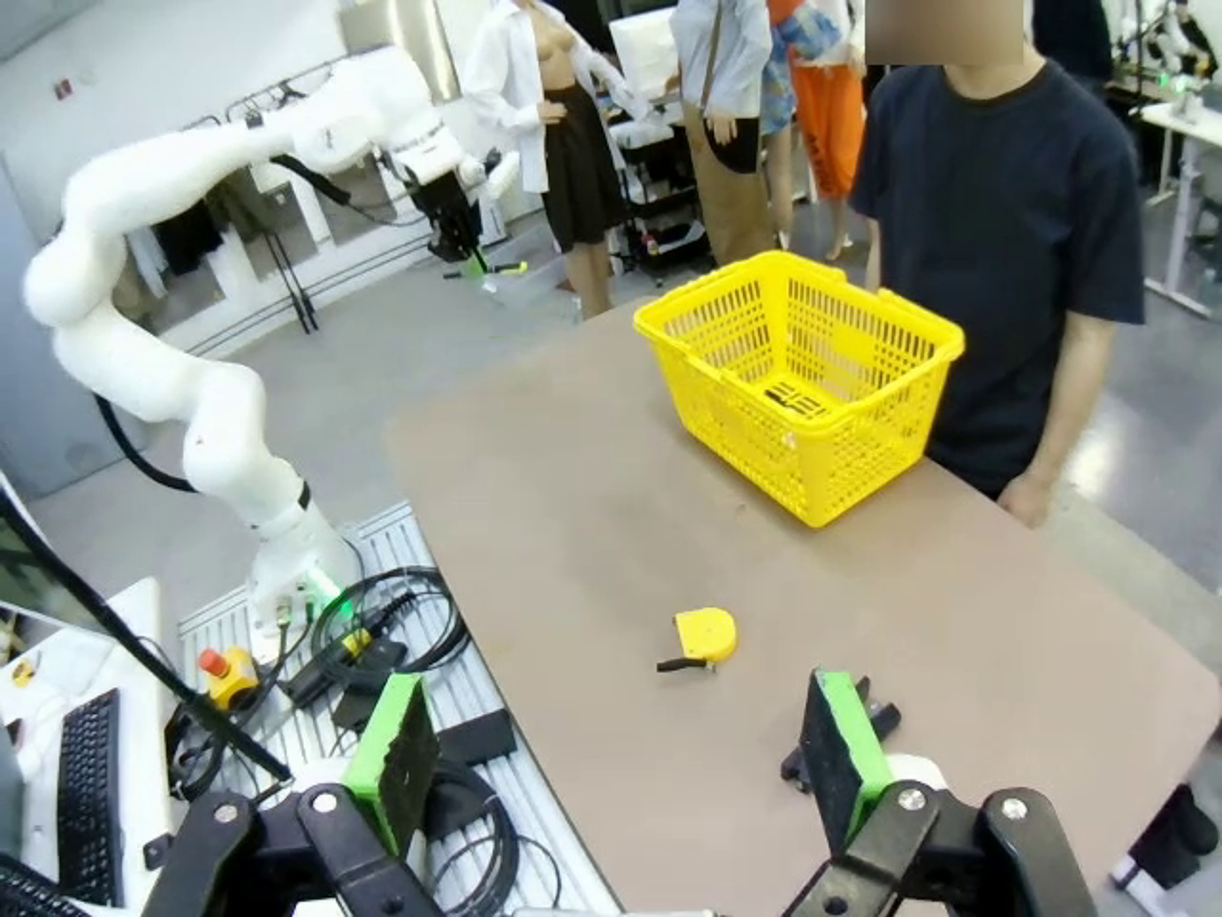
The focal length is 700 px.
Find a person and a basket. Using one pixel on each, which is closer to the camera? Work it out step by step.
Person: at (1003, 230), depth ≈ 68.2 cm
Basket: at (802, 383), depth ≈ 104.7 cm
Depths: 68.2 < 104.7
Closer: person
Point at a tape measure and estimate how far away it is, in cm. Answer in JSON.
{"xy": [705, 633], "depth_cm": 71.9}
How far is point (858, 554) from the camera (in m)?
0.742
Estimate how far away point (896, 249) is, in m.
0.858
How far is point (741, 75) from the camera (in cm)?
187.7
